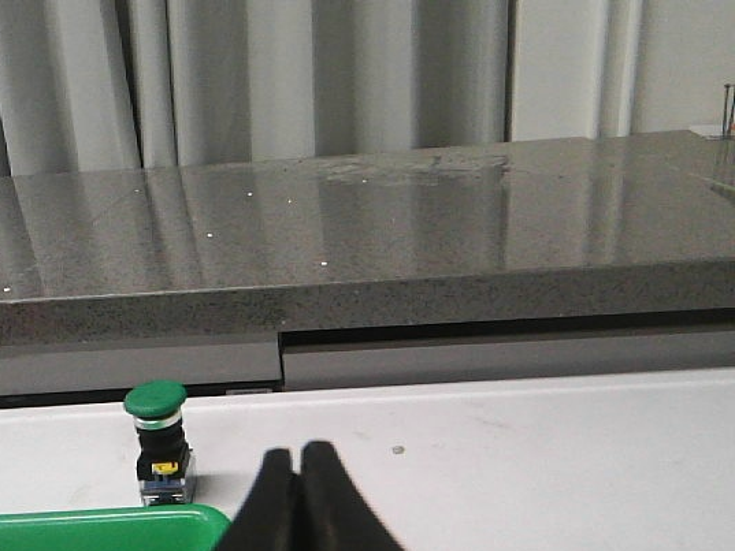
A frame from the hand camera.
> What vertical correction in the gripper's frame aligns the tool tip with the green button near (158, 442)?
Shift 14.9 centimeters down.
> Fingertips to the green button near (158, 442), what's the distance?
The green button near (158, 442) is 31.2 centimeters away.
